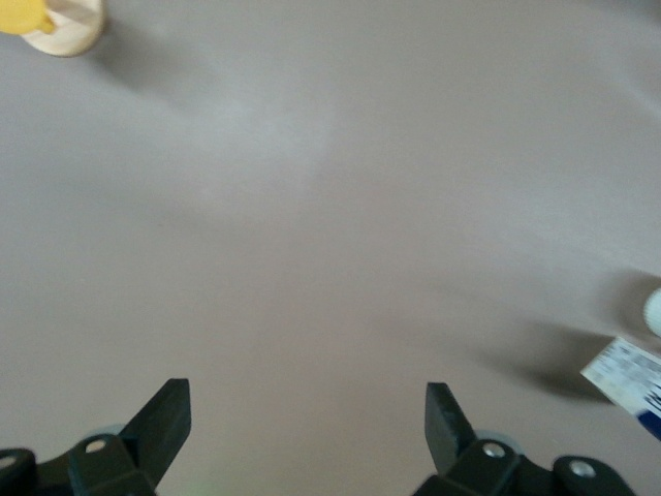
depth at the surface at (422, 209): 0.538 metres
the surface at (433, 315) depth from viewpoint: 0.556 metres
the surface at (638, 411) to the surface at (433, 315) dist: 0.258 metres
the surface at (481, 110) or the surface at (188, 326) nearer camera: the surface at (481, 110)
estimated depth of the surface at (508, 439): 0.569 metres
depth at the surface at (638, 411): 0.468 metres
